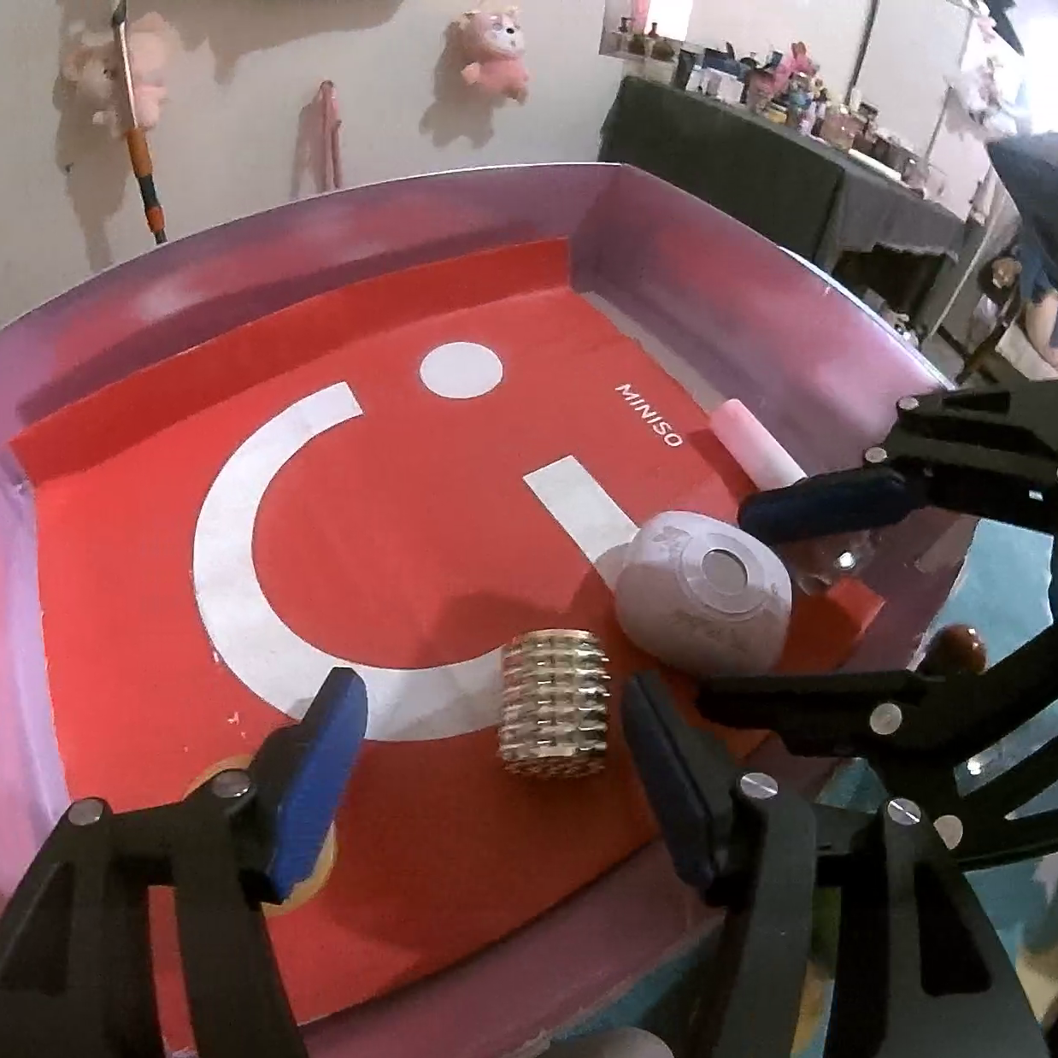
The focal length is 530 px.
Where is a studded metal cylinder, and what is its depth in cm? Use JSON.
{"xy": [555, 703], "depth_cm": 10.9}
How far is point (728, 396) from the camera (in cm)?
20.9
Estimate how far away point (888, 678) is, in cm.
8.4
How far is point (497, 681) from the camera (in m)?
0.13
